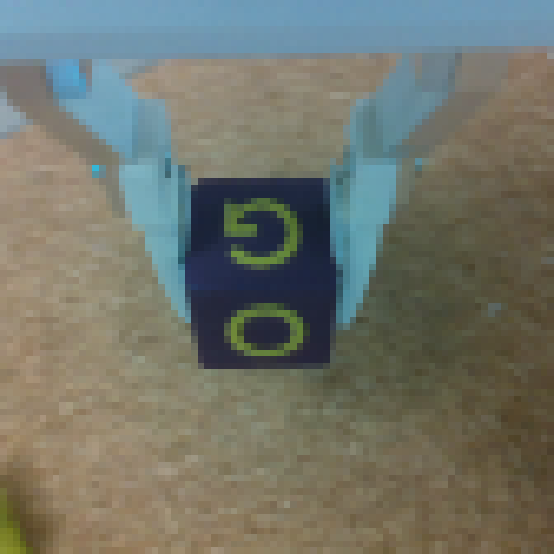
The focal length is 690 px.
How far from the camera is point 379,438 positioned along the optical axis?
242mm

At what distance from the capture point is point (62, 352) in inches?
10.81

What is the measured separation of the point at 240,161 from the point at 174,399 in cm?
11.8

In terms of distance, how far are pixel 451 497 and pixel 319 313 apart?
0.093 metres

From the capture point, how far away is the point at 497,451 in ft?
0.769

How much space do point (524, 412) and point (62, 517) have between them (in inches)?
6.39

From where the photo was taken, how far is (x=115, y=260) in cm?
29.7

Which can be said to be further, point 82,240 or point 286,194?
point 82,240

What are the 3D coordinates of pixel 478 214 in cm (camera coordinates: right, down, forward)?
(8.1, -2.7, 29.0)

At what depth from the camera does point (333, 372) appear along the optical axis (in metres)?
0.258

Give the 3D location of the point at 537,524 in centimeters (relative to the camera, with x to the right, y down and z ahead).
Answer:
(8.0, 7.8, 22.0)

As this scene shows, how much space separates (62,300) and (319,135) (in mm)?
137

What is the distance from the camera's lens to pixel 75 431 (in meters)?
0.256

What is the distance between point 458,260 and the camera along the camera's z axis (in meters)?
0.279

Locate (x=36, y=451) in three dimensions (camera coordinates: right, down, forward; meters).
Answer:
(-0.089, 0.063, 0.253)

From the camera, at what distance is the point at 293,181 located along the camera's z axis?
18.0cm

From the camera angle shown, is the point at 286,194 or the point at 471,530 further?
the point at 471,530

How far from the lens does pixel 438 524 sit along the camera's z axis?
0.223 m

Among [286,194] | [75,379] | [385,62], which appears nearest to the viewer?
[286,194]

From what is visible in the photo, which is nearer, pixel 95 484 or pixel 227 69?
pixel 95 484

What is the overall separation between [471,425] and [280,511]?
0.072m

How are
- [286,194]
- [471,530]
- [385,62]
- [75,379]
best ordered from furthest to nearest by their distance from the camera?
[385,62] > [75,379] > [471,530] > [286,194]

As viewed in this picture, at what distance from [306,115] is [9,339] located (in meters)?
0.166
